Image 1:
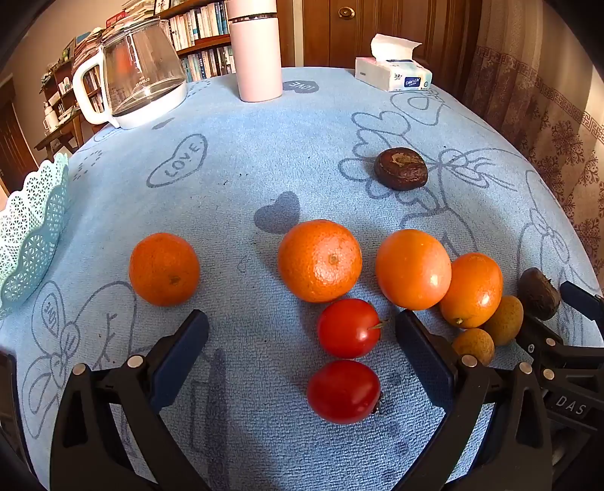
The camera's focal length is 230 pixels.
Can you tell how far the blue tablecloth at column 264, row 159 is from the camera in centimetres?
About 18.4 centimetres.
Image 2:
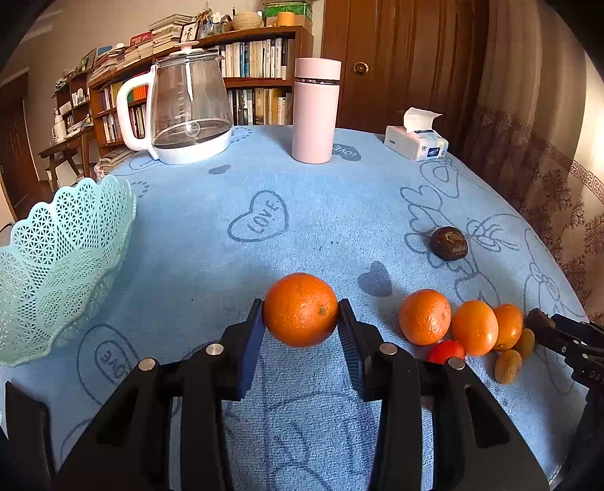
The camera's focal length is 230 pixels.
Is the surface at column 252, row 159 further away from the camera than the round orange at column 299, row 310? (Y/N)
Y.
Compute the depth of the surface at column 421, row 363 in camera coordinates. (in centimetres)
About 7.1 centimetres.
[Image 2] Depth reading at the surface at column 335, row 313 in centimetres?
About 10.7 centimetres.
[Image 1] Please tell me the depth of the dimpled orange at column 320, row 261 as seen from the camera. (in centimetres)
About 9.4 centimetres.
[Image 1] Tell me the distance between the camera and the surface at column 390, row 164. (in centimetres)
About 15.2 centimetres.
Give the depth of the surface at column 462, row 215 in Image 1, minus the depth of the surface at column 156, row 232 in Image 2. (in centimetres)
-5.5 centimetres.
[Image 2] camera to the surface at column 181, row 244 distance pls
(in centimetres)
About 19.3 centimetres.
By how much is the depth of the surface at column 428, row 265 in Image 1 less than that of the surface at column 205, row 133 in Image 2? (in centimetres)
21.7 centimetres.
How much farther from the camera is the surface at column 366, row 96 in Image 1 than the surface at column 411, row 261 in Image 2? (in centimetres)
7.4 centimetres.
